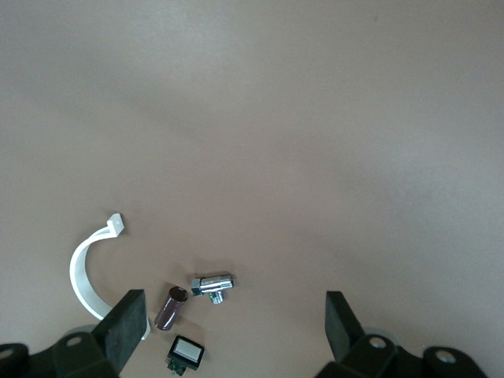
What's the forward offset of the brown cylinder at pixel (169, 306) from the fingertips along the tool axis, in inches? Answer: To be level with the brown cylinder at pixel (169, 306), the gripper must still advance 10.3 in.
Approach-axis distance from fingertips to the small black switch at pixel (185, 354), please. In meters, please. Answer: In the pointing direction, the distance still to close between the jaws and the small black switch at pixel (185, 354) is 0.280 m.
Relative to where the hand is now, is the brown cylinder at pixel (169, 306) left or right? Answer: For alignment with the brown cylinder at pixel (169, 306), the direction of travel is left.
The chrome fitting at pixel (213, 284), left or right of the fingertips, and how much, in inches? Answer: The left-right offset of the chrome fitting at pixel (213, 284) with respect to the end effector is 1.9 in left.
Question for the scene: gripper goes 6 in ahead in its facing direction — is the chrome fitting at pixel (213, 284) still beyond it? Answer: yes
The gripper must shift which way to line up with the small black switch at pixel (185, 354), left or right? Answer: In the photo, the small black switch at pixel (185, 354) is found to the left of the gripper.
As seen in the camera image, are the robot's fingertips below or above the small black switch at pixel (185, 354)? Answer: The robot's fingertips appear above the small black switch at pixel (185, 354) in the camera image.
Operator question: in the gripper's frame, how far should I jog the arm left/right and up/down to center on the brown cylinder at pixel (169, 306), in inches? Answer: The sideways and vertical offset from the gripper's axis to the brown cylinder at pixel (169, 306) is 4.4 in left and 4.9 in down.
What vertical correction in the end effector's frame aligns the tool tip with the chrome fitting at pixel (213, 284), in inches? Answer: In the gripper frame, the vertical correction needed to align with the chrome fitting at pixel (213, 284) is 3.6 in down.
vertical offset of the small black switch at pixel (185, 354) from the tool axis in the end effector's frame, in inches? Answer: For the arm to point straight at the small black switch at pixel (185, 354), its up/down shift in gripper coordinates is 8.3 in down.
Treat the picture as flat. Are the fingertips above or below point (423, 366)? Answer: In the picture, the fingertips are above point (423, 366).
